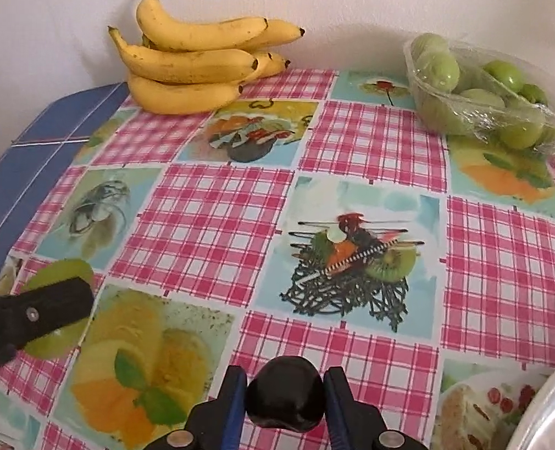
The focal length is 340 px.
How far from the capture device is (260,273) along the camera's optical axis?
223mm

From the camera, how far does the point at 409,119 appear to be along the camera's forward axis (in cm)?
31.2

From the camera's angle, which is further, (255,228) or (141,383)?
(255,228)

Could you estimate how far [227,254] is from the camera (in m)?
0.236

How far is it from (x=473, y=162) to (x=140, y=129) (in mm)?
356

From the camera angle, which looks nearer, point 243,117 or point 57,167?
point 243,117

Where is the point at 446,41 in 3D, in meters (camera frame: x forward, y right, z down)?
(0.279, 0.167, -0.196)

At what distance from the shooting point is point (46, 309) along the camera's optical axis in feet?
0.336

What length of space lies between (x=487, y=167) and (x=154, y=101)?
1.170ft

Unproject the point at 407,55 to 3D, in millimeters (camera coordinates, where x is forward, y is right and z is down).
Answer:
(292, 127, -176)

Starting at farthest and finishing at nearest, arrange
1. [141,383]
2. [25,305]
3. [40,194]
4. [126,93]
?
[126,93], [40,194], [141,383], [25,305]

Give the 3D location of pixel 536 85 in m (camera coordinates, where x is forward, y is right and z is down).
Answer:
(0.281, 0.291, -0.179)

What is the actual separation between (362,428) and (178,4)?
47.9 cm

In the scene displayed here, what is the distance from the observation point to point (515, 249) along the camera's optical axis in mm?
203

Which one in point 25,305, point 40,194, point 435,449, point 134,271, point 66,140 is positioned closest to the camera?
point 25,305

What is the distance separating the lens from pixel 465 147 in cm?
27.5

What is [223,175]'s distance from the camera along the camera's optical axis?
287 mm

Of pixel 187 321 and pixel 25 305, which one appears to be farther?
pixel 187 321

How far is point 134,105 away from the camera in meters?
0.424

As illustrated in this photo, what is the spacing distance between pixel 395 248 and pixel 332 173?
83 mm

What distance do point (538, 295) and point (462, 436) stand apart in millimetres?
113

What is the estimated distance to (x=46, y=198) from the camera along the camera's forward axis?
33.2 cm

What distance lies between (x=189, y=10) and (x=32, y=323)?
42.2 centimetres
